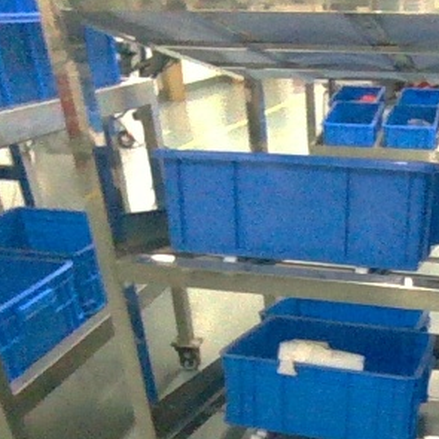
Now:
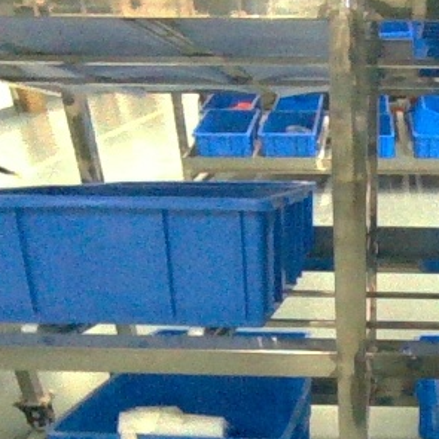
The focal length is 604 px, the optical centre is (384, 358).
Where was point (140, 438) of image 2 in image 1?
[296, 365]
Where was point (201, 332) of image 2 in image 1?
[365, 271]
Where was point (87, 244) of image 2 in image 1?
[284, 194]
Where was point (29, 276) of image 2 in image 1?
[235, 217]
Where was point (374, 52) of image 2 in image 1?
out of view
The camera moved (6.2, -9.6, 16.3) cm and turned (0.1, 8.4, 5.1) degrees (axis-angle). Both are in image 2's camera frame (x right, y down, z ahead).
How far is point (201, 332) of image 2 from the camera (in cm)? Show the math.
In image 1: (365, 271)
Lens distortion: small
Corrected for the turn = (365, 271) rotated by (-0.1, -8.4, -5.1) degrees = (268, 277)
Disparity in x = 268 - 201 = 67 px
Pixels from centre = 268 - 384 = -116 px
Depth = (focal length × move right - pixels from centre × move ahead) / disparity = (604 × 6.2 - (-116) × 16.3) / 67 = (3744.8 - (-1890.8)) / 67 = 5635.6 / 67 = 84.1 cm
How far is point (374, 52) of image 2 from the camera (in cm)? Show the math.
In image 1: out of view, so can't triangulate
Depth ≈ 79.7 cm
